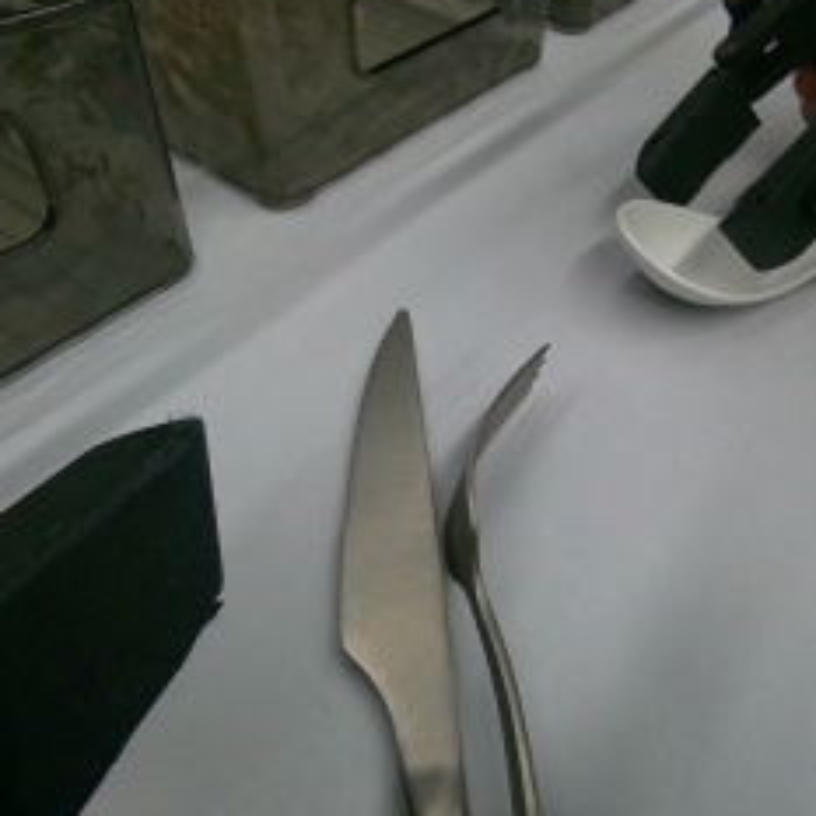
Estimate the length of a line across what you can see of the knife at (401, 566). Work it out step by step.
Actual size ≈ 1.9 cm
Endpoints: (346, 572), (440, 562)
Size in the image = √((440 - 346)² + (572 - 562)²) = 95 px
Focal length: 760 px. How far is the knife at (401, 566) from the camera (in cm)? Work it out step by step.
Depth = focal length × actual size / size in the image = 760 × 1.9 / 95 = 15.2 cm
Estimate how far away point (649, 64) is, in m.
0.329
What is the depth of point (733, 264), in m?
0.225
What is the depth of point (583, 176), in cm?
26.7
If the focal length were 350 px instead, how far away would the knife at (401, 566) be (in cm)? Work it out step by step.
Depth = focal length × actual size / size in the image = 350 × 1.9 / 95 = 7.0 cm
